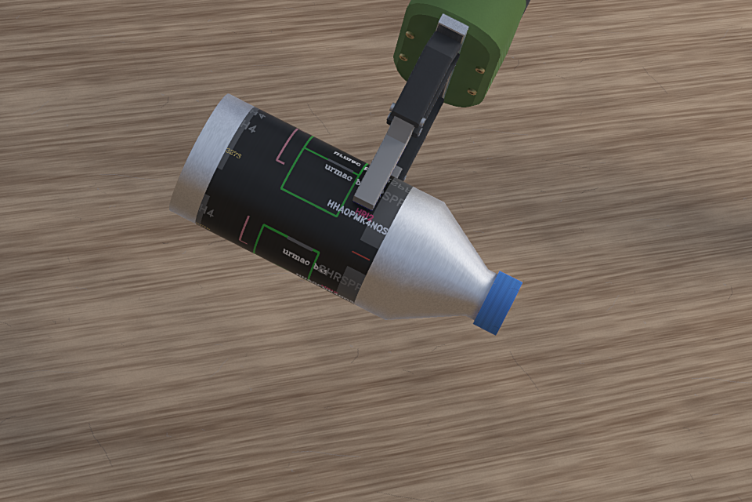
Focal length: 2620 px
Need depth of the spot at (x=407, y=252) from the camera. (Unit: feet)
4.2 feet

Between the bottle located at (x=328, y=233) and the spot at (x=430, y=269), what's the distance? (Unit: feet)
0.2 feet

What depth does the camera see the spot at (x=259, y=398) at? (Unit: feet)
4.6 feet

